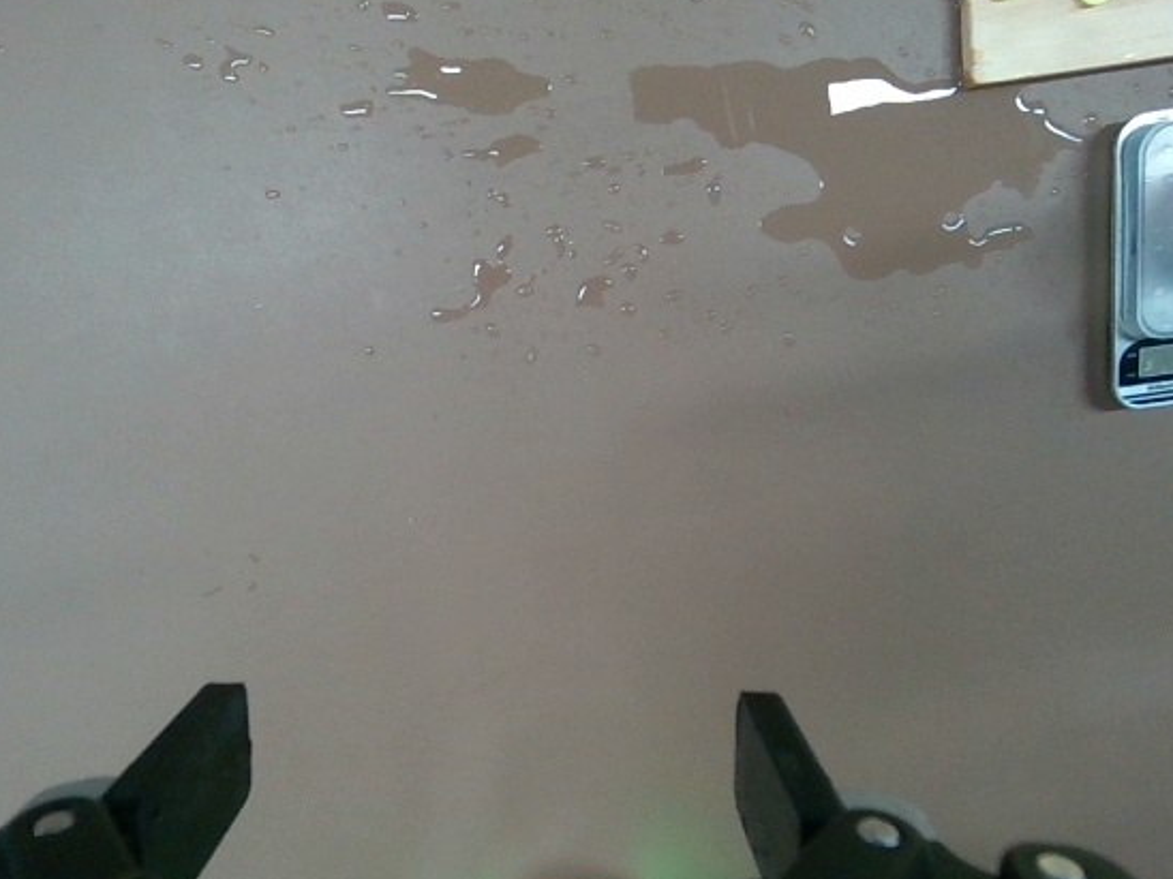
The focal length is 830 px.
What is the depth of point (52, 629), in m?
0.660
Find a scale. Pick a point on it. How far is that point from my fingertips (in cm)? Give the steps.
Where the fingertips would meet: at (494, 737), depth ~ 16.4 cm
Scale: at (1169, 152), depth ~ 53.6 cm
Ahead = object depth - fingertip depth = 53.6 - 16.4 = 37.2 cm
Right of the fingertips ~ 41.7 cm
Down from the fingertips ~ -23.9 cm
Straight-line distance = sqrt(ahead**2 + right**2 + down**2) = sqrt(37.2**2 + 41.7**2 + (-23.9)**2) = 60.8 cm
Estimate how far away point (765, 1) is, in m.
0.551
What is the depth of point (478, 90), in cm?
56.6
